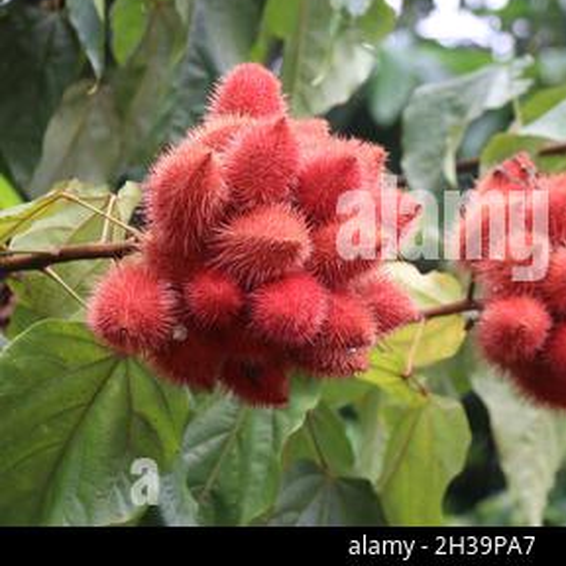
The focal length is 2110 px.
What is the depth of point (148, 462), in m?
0.90
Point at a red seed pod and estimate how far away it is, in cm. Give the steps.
Position in the image: (185, 197)
Opposite edges: (179, 252), (191, 144)
Size in pixels = √((191 - 179)² + (252 - 144)²) = 109 px
Real size ≈ 4.0 cm
Depth = focal length × real size / size in pixels = 2110 × 4.0 / 109 = 77.4 cm
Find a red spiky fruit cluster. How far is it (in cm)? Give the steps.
Position in the image: (254, 254)
Opposite edges: (191, 384), (321, 120)
Size in pixels = √((321 - 191)² + (384 - 120)²) = 294 px
Real size ≈ 10.8 cm
Depth = focal length × real size / size in pixels = 2110 × 10.8 / 294 = 77.5 cm
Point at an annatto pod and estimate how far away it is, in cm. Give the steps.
Position in the image: (132, 309)
Opposite edges: (114, 266), (152, 350)
Size in pixels = √((152 - 114)² + (350 - 266)²) = 92 px
Real size ≈ 3.4 cm
Depth = focal length × real size / size in pixels = 2110 × 3.4 / 92 = 78.0 cm
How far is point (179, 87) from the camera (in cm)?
98.4
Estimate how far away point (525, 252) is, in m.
0.88
